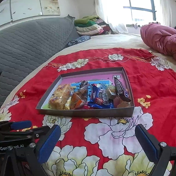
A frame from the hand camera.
Q: How much distance separates the camera from the red flowered cloth located at (166,101)?
[1] 20.5 centimeters
[2] 56.0 centimeters
[3] 33.9 centimeters
[4] 12.4 centimeters
A: 1
Q: Going by depth from the camera, is the yellow rice cracker pack located at (60,96) the nearer one relative to the dark bar located at (121,89)?
[1] No
[2] Yes
A: 1
Q: How far away does the orange packet located at (77,98) sit from the point where this was shot?
[1] 73.6 centimeters
[2] 14.1 centimeters
[3] 24.5 centimeters
[4] 42.5 centimeters
A: 3
Q: How much distance separates the camera from the shallow grey box located at (84,112)?
[1] 38.9 centimeters
[2] 22.8 centimeters
A: 2
